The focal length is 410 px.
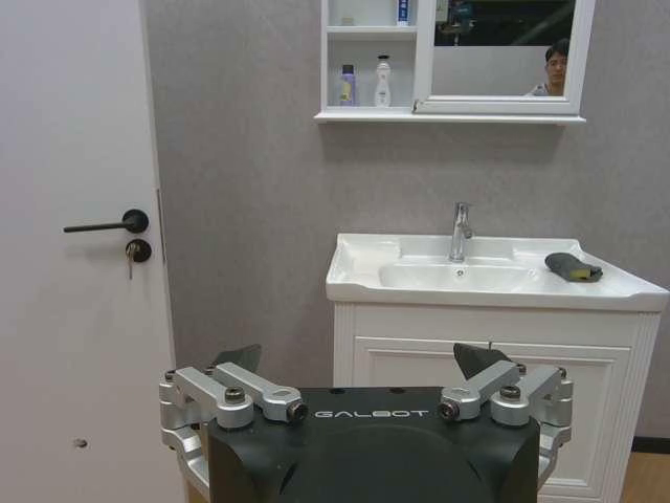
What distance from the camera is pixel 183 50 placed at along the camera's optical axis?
1324 millimetres

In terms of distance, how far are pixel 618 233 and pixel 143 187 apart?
1450 millimetres

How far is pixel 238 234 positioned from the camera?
1.459 meters

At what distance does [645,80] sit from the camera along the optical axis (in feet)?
4.129

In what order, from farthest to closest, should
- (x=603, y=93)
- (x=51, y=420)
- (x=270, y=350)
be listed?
(x=270, y=350) > (x=603, y=93) > (x=51, y=420)

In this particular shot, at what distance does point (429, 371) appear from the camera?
1029mm

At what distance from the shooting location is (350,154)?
136.6 centimetres

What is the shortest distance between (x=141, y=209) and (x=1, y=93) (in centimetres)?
33.7

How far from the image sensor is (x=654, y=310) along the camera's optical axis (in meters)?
0.941

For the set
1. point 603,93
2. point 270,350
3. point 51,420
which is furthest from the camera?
point 270,350

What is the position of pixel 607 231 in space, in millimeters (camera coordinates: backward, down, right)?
(-1378, -87, 911)

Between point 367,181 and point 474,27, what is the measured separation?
54.1 centimetres

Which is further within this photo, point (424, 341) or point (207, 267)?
point (207, 267)

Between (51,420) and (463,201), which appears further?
(463,201)

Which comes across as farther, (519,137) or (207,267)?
(207,267)

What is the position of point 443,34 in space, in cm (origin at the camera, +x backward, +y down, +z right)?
(-117.5, -63.9, 30.4)

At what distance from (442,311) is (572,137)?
31.00 inches

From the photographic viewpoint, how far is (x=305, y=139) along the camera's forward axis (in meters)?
1.365

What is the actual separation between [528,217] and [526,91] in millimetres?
403

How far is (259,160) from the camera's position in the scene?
1.392 metres

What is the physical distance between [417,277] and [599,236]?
65.0 cm

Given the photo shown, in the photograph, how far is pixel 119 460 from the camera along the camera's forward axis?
101.4 centimetres

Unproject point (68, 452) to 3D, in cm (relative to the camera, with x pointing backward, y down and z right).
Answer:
(-99.7, 47.7, -65.6)
